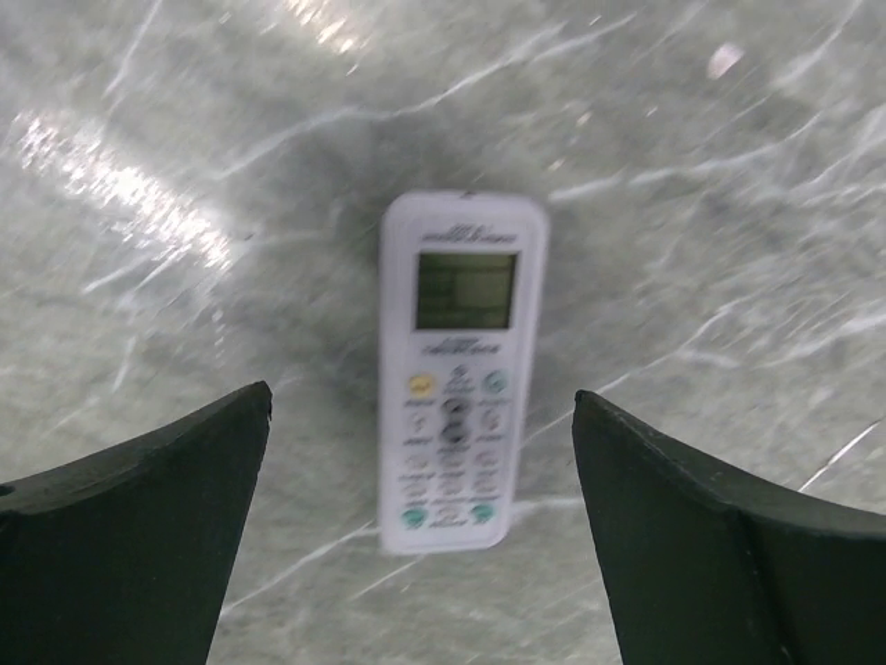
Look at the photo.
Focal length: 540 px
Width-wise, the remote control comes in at 5 cm.
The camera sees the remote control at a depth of 17 cm.
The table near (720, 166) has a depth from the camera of 18 cm.
